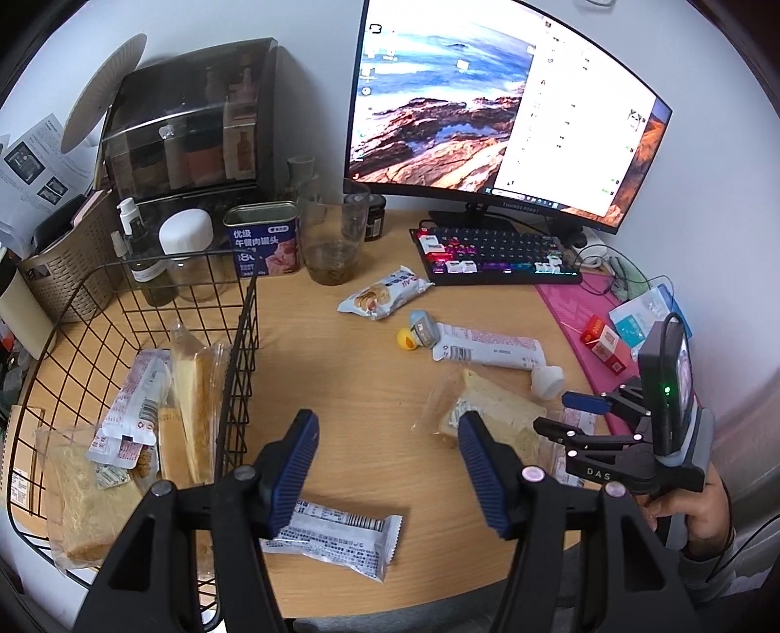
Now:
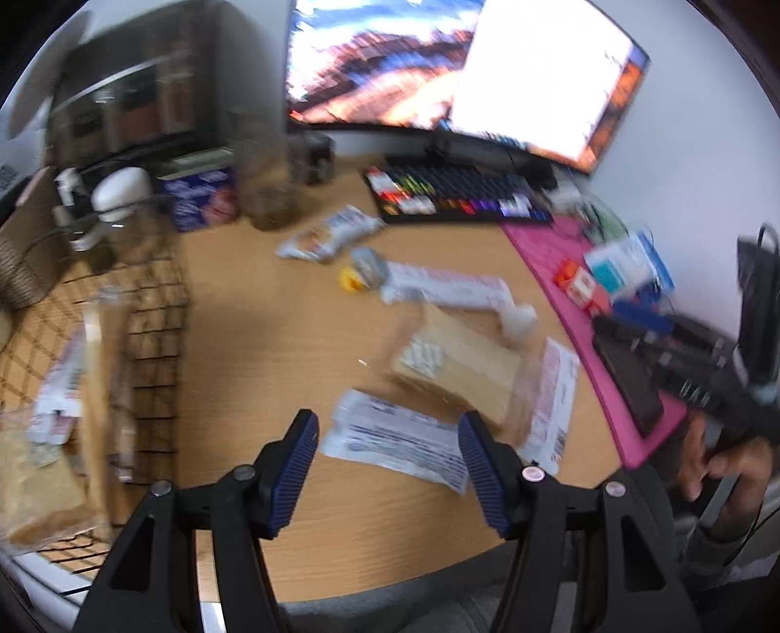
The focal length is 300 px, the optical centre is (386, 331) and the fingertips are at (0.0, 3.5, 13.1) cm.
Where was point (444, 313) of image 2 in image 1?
[481, 374]
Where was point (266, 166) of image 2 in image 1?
[321, 217]
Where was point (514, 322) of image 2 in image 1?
[544, 380]
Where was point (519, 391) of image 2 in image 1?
[545, 441]
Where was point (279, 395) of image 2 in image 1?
[342, 439]
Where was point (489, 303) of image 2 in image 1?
[524, 363]
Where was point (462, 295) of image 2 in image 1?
[501, 355]
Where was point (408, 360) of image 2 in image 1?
[452, 419]
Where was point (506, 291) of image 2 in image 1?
[539, 351]
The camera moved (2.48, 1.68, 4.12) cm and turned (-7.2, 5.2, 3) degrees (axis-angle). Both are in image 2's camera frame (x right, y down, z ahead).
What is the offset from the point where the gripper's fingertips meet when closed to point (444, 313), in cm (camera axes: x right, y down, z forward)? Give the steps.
Same point in image 1: (481, 374)
Lens distortion: too large to triangulate
Depth ≈ 27.4 cm
Right of the camera = (x − centre x) × depth ÷ focal length = (444 − 386) × 27.4 ÷ 300 = 5.3 cm
Down from the camera = (y − centre y) × depth ÷ focal length = (313 − 331) × 27.4 ÷ 300 = -1.6 cm
From the fingertips = (right, down, depth) − fingertips = (5.3, -1.6, 27.4) − (0.0, 3.5, 13.1) = (5.3, -5.1, 14.3) cm
Is that point where the fingertips would close? no
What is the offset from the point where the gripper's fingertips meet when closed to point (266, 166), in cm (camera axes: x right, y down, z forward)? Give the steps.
Same point in image 1: (321, 217)
Lens distortion: too large to triangulate
Depth ≈ 24.9 cm
Right of the camera ≈ -11.9 cm
Down from the camera ≈ -16.5 cm
From the fingertips = (right, down, depth) − fingertips = (-11.9, -16.5, 24.9) − (0.0, 3.5, 13.1) = (-11.9, -20.0, 11.8) cm
Is that point where the fingertips would close? no
